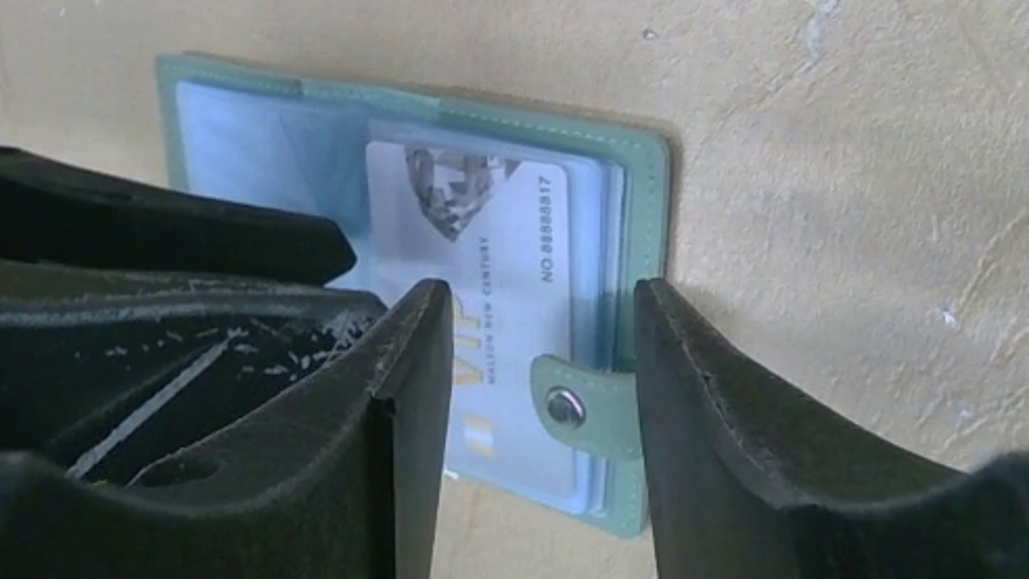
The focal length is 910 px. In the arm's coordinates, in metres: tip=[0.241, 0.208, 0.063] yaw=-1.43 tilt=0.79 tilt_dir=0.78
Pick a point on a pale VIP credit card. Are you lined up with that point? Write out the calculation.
Pale VIP credit card: pixel (469, 210)
Going straight down, the gripper lands at: (672, 213)
Error right in the image ≈ -0.048 m
Error up in the image ≈ -0.005 m
Image right, in the arm's axes = (cos(yaw), sin(yaw)) = (cos(-1.43), sin(-1.43)) = (0.140, -0.990)
Image up, in the arm's axes = (-sin(yaw), cos(yaw)) = (0.990, 0.140)
Move = error right × image right + error up × image up = -0.048 × (0.140, -0.990) + (-0.005) × (0.990, 0.140) = (-0.012, 0.047) m
Goal = tip + move = (0.241, 0.208) + (-0.012, 0.047) = (0.229, 0.255) m
Length of the move = √((-0.012)² + 0.047²) = 0.049 m
Lined up (within 0.02 m)? 0.049 ≥ 0.02, so no
